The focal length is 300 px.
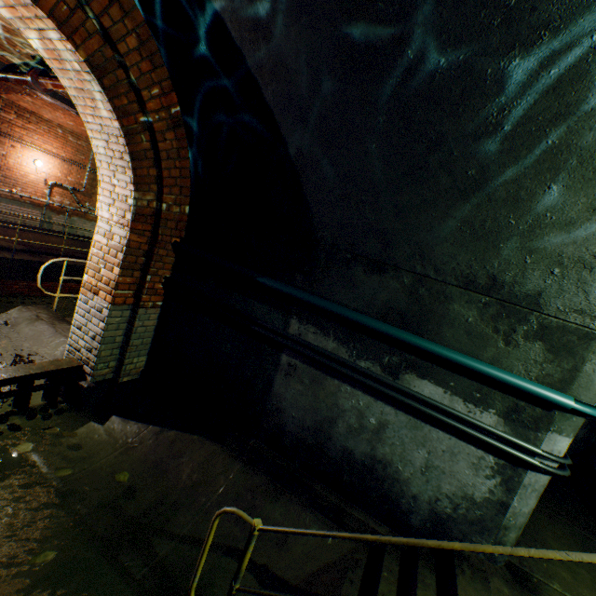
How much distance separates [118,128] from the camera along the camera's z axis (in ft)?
10.3

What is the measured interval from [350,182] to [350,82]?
792 mm

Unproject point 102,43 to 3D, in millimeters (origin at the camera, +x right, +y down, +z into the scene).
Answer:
(-1782, -2327, 2723)

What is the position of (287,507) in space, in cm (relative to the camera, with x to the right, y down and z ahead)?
(-12, 226, 322)

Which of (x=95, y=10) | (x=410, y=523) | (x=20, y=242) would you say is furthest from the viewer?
(x=20, y=242)

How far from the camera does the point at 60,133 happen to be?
34.9ft

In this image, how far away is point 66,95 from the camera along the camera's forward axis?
6512mm

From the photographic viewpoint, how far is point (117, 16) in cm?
264

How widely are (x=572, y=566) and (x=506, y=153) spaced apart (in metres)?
4.05

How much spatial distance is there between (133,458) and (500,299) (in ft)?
13.8

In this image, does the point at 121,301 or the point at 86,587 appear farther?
the point at 121,301

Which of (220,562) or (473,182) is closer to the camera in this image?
(473,182)

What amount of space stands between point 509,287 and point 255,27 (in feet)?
9.73

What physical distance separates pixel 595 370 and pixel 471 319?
93 cm

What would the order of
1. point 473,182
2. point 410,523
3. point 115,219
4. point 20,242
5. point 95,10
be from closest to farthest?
point 473,182 < point 95,10 < point 410,523 < point 115,219 < point 20,242

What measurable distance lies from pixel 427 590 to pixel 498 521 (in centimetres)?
87

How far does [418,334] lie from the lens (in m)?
2.92

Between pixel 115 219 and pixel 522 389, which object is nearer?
pixel 522 389

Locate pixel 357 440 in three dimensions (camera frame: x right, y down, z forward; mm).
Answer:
(633, 1520, 3189)

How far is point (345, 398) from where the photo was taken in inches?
128

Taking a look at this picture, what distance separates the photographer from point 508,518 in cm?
264

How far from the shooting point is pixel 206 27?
2.57 m

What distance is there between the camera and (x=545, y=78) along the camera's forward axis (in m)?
1.77
